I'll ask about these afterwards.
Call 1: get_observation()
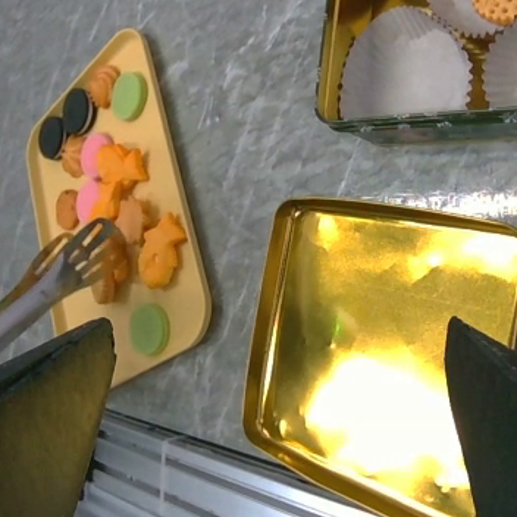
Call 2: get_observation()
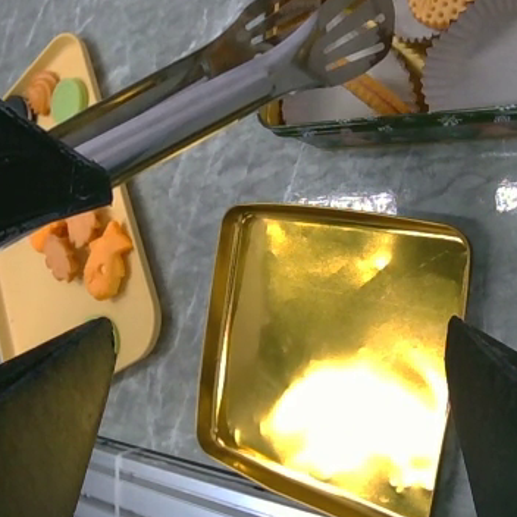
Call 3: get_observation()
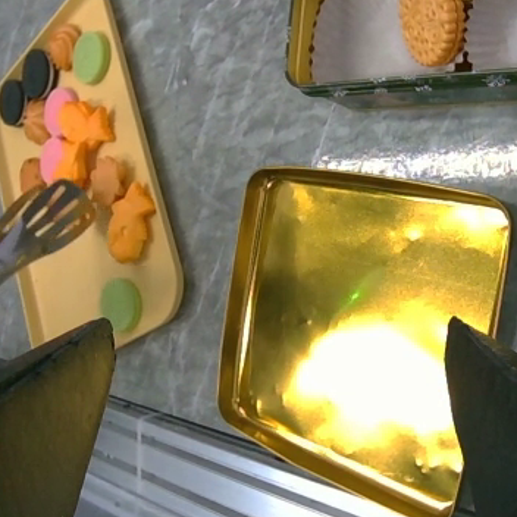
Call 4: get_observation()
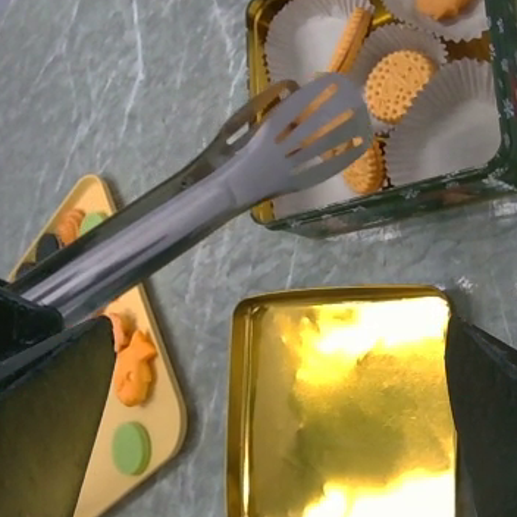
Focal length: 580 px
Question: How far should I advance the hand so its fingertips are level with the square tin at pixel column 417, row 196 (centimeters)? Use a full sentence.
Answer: For the fingertips to be even with the square tin at pixel column 417, row 196, the arm must advance 15.0 cm.

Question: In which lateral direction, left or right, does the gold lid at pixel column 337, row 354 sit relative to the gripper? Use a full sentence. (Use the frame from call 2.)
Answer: With the gripper as reference, the gold lid at pixel column 337, row 354 sits to the right.

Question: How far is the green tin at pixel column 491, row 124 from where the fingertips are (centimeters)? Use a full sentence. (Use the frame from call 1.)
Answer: From the fingertips, the distance to the green tin at pixel column 491, row 124 comes to 18.6 cm.

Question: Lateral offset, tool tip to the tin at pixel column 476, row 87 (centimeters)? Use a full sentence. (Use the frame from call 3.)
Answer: The off-center distance of the tin at pixel column 476, row 87 from the gripper centerline is 8.4 cm right.

